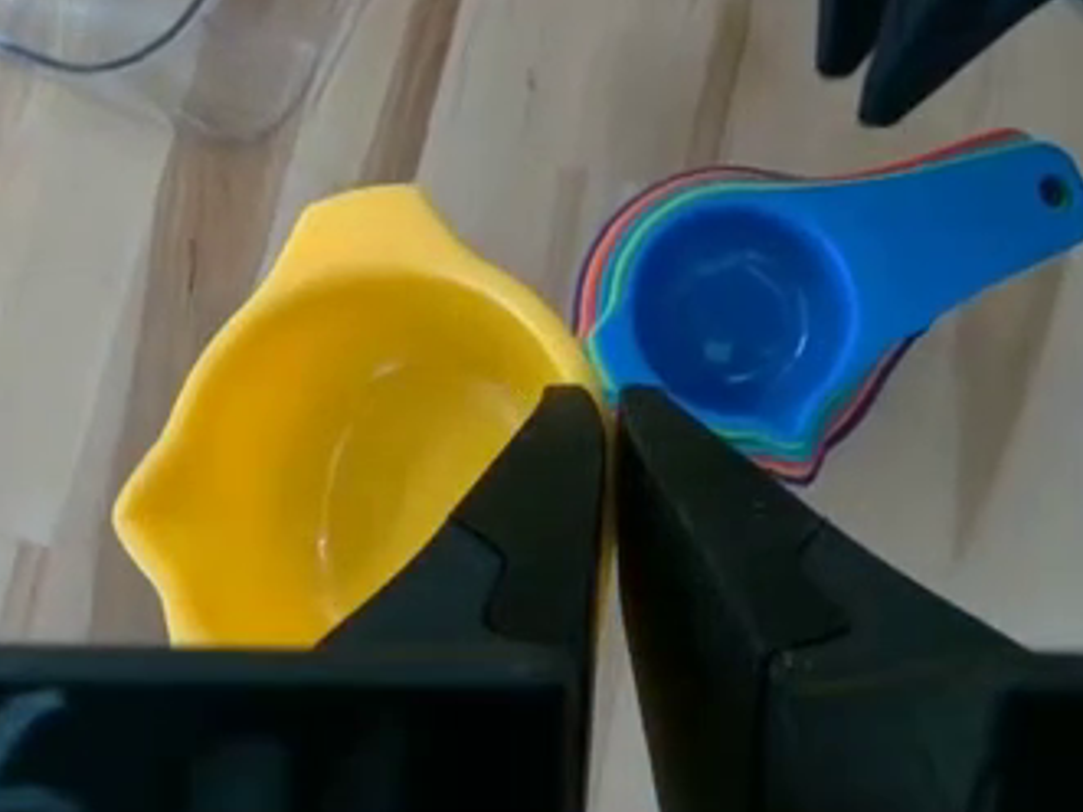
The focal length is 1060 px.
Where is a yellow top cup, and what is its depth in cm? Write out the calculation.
Location: (374, 371)
Edges: (148, 576), (489, 266)
Apparent size = √((489 - 148)² + (576 - 266)²) = 461 px
True size ≈ 5.3 cm
Distance from the camera = focal length × true size / apparent size = 1060 × 5.3 / 461 = 12.2 cm
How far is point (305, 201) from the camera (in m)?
0.364
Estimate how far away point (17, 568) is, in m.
0.349
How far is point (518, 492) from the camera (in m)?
0.079
